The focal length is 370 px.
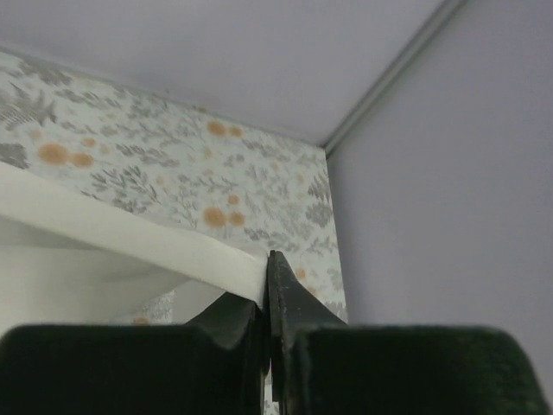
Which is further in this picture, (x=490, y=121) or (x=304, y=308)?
(x=490, y=121)

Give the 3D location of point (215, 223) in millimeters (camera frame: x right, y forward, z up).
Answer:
(-101, 618, -27)

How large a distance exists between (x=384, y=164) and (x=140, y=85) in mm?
473

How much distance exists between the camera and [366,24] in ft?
2.034

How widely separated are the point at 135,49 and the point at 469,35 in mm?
535

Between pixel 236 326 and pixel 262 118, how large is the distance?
0.735 m

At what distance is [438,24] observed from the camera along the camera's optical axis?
1.981 feet

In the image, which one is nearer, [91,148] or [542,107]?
[542,107]

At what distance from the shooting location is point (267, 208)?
0.683 m

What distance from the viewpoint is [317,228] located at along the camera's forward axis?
0.712 m

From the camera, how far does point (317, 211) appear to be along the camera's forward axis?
2.412 ft

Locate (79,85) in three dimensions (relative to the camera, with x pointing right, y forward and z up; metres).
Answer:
(-0.341, 0.640, 0.212)

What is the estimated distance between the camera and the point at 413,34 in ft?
2.092

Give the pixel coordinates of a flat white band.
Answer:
(99, 225)

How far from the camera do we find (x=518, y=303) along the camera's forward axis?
1.359ft

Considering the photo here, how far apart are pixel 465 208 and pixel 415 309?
0.528ft

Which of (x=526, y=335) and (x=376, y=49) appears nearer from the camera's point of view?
(x=526, y=335)

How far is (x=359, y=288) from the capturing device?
0.663 m
